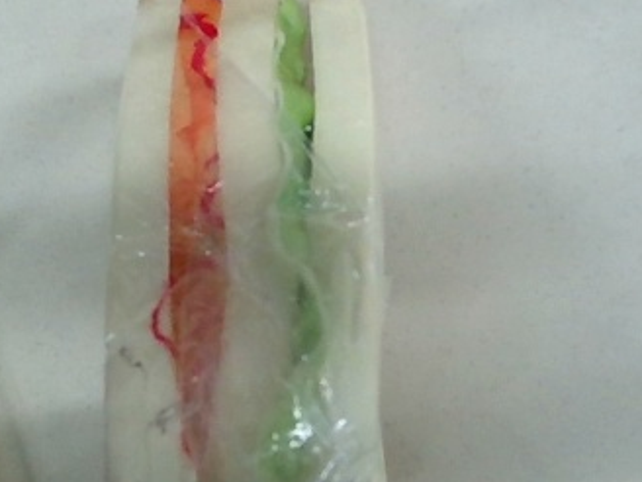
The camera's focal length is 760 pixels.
### At which pixel can you see a sandwich, and how far away, in centimeters?
x=249, y=322, 11.1 cm

### If I'm looking through this camera, how far away is point x=372, y=394 (centimeters)?
11.2 cm.

### Of the two, point x=214, y=200 and point x=412, y=32, which is closest to the camera?
Point x=214, y=200.

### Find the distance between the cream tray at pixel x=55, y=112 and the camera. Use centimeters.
This image doesn't seem to have a cream tray in it.

